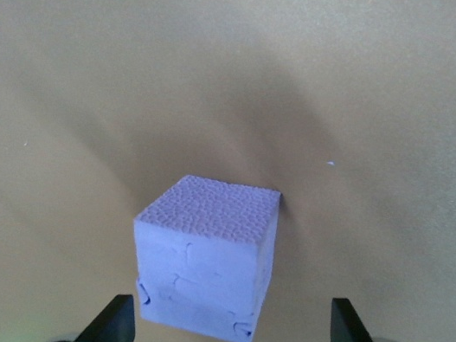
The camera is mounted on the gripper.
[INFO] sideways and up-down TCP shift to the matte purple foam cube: Left 1 cm, up 4 cm
